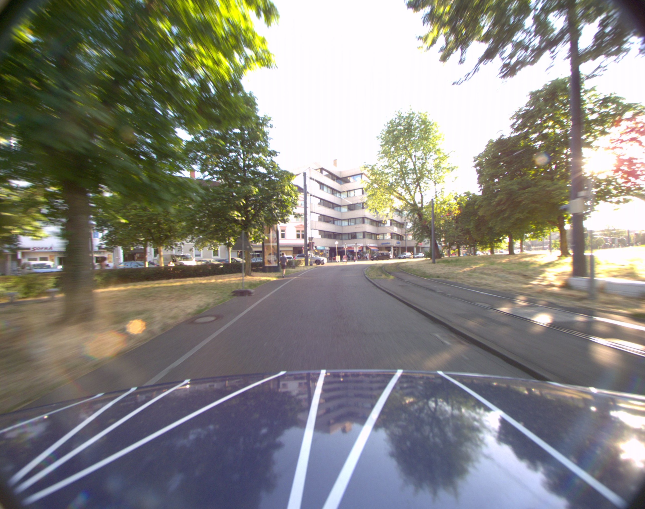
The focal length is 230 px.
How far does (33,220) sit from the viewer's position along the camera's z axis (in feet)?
25.1

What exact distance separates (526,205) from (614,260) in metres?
5.83

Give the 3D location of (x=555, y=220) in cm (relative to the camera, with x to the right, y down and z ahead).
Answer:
(1885, -295, 1846)

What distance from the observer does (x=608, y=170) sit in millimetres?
18123

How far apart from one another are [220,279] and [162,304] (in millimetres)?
6720

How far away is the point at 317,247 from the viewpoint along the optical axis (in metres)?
52.7

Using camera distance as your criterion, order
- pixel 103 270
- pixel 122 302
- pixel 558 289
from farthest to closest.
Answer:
pixel 103 270, pixel 558 289, pixel 122 302

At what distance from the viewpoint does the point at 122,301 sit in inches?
292

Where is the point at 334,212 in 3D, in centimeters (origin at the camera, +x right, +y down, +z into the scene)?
(279, -1176, 6003)

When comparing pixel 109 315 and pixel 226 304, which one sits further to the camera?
pixel 226 304

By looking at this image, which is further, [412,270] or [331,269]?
[331,269]

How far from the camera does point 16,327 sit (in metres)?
4.91

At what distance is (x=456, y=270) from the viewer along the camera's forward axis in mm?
15329

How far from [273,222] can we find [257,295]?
8.42m

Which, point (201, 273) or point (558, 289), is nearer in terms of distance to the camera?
point (558, 289)

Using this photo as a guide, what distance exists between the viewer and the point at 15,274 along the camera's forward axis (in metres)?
17.4

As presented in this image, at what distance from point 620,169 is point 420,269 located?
47.8 feet

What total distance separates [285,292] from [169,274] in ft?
28.8

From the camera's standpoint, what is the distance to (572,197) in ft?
27.0

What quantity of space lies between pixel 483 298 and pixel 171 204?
392 inches

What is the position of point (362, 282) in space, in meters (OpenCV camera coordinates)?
(2.32, 1.50, 13.43)

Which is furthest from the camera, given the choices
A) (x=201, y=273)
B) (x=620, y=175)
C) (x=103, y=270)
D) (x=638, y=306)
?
(x=103, y=270)

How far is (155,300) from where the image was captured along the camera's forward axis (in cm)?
777
